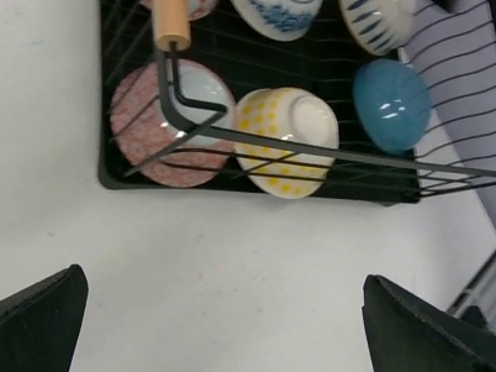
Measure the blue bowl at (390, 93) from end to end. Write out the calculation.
Physical span ~ 11.1 cm
Opposite edges: (372, 61), (413, 145)
Span in the image = sqrt((413 - 372)**2 + (145 - 61)**2) = 93 px
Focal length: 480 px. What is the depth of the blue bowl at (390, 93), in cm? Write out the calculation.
Distance = focal length * physical span / span in the image = 480 * 11.1 / 93 = 57.3 cm
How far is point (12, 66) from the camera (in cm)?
43.4
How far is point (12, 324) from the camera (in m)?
0.103
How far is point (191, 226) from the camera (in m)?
0.498
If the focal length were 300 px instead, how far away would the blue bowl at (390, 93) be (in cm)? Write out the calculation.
Distance = focal length * physical span / span in the image = 300 * 11.1 / 93 = 35.8 cm
